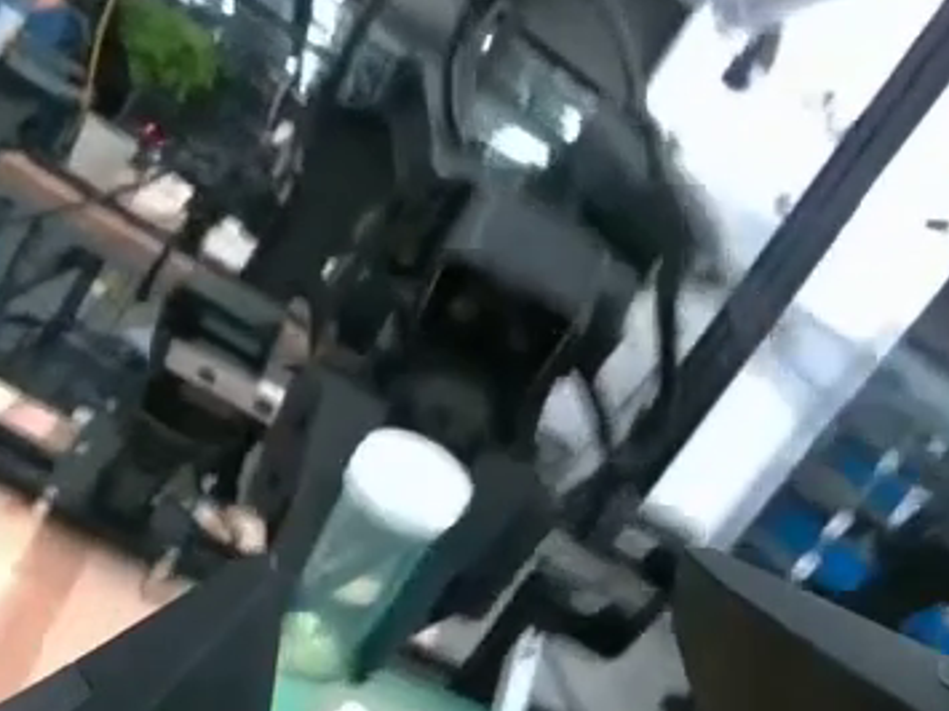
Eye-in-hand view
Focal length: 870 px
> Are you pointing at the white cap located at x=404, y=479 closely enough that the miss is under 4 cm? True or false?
true
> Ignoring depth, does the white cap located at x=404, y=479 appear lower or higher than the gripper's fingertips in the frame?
higher
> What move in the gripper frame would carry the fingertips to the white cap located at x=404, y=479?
left 0.8 cm; down 2.1 cm; forward 8.6 cm
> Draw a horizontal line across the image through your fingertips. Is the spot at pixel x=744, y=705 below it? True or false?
true
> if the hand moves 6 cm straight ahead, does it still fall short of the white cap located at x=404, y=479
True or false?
true
